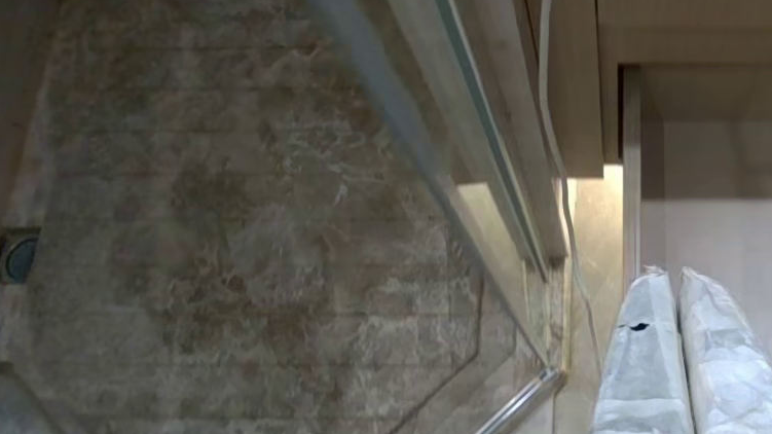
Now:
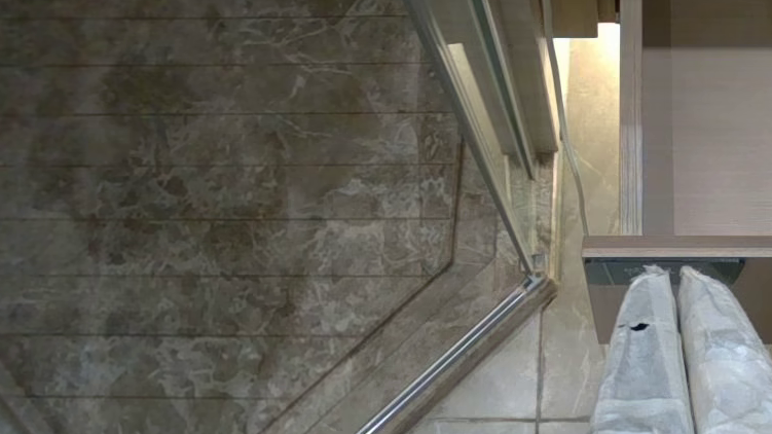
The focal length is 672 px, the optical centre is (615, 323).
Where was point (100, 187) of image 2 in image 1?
[171, 285]
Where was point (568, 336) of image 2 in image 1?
[577, 418]
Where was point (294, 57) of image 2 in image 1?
[337, 166]
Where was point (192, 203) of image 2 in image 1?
[252, 299]
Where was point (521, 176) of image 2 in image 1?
[536, 279]
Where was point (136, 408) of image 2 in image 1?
out of view
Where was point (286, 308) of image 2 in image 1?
[334, 393]
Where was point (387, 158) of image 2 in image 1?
[419, 260]
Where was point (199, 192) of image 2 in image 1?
[257, 290]
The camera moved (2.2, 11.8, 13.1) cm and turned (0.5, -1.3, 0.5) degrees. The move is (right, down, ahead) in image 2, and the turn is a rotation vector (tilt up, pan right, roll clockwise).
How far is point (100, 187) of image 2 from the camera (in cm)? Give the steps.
Same point in image 1: (171, 285)
Lens distortion: small
Corrected for the turn = (171, 285) rotated by (-0.5, 1.3, -0.5) degrees = (192, 295)
Parallax in y = 295 - 187 = 108 px
Pixels from centre = 295 - 323 = -28 px
Depth = (focal length * move down - pixels from centre * move ahead) / parallax = (672 * 11.8 - (-28) * 13.1) / 108 = (7929.6 - (-366.8)) / 108 = 8296.4 / 108 = 76.8 cm
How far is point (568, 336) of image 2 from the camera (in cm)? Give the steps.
Same point in image 1: (577, 418)
Lens distortion: small
Corrected for the turn = (577, 418) rotated by (-0.5, 1.3, -0.5) degrees = (593, 424)
Parallax in y = 424 - 336 = 88 px
Pixels from centre = 424 - 323 = 101 px
Depth = (focal length * move down - pixels from centre * move ahead) / parallax = (672 * 11.8 - 101 * 13.1) / 88 = (7929.6 - 1323.1) / 88 = 6606.5 / 88 = 75.1 cm
